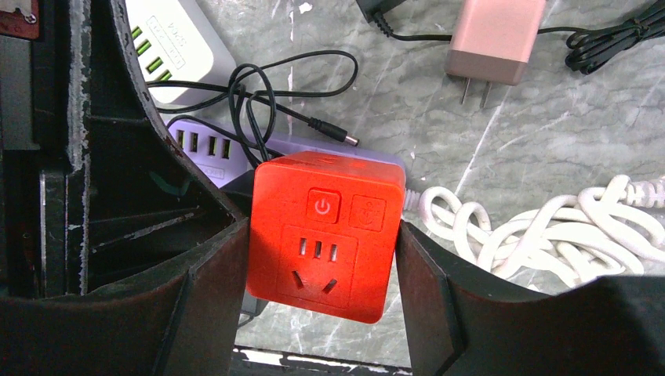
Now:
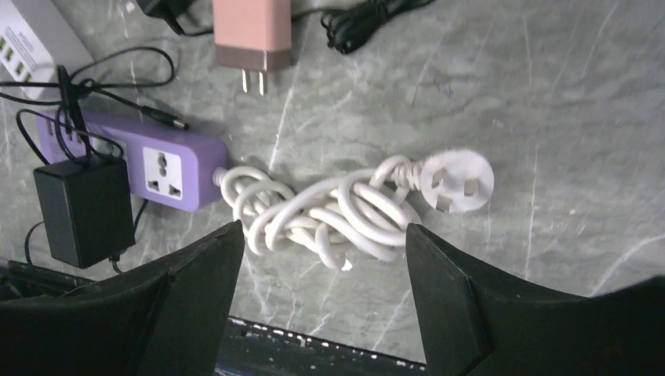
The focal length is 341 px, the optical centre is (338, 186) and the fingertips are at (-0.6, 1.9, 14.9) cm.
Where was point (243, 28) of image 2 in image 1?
[496, 36]
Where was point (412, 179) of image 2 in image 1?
[654, 196]
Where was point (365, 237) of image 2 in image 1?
[636, 256]
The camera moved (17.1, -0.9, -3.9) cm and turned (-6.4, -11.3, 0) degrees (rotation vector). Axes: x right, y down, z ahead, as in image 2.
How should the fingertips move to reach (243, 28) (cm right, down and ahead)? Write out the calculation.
Match in image 1: (496, 36)
Lens distortion: small
Corrected for the turn = (496, 36) rotated by (6.4, 11.3, 0) degrees = (601, -36)
Parallax in x = 601 - 243 = 358 px
Pixels from centre = 601 - 338 = 263 px
Depth = (focal length × move right - pixels from centre × move ahead) / parallax = (341 × 17.1 - 263 × (-3.9)) / 358 = (5831.1 - (-1025.7)) / 358 = 6856.8 / 358 = 19.2 cm
Right of the camera = (x - centre x) × depth / focal length = (243 - 338) × 19.2 / 341 = -5.3 cm
Down from the camera = (y - centre y) × depth / focal length = (28 - 186) × 19.2 / 341 = -8.9 cm
Offset = (right, down, depth) - fingertips = (-5.3, -8.9, 19.2) - (-0.6, 1.9, 14.9) = (-4.7, -10.8, 4.3) cm
Would the fingertips close on that exact spot? no
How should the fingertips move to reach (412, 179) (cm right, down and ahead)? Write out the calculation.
Match in image 1: (654, 196)
Lens distortion: small
Corrected for the turn = (654, 196) rotated by (6.4, 11.3, 0) degrees = (811, 155)
Parallax in x = 811 - 412 = 399 px
Pixels from centre = 811 - 338 = 473 px
Depth = (focal length × move right - pixels from centre × move ahead) / parallax = (341 × 17.1 - 473 × (-3.9)) / 399 = (5831.1 - (-1844.7)) / 399 = 7675.8 / 399 = 19.2 cm
Right of the camera = (x - centre x) × depth / focal length = (412 - 338) × 19.2 / 341 = 4.2 cm
Down from the camera = (y - centre y) × depth / focal length = (179 - 186) × 19.2 / 341 = -0.4 cm
Offset = (right, down, depth) - fingertips = (4.2, -0.4, 19.2) - (-0.6, 1.9, 14.9) = (4.8, -2.3, 4.3) cm
Would the fingertips close on that exact spot? no
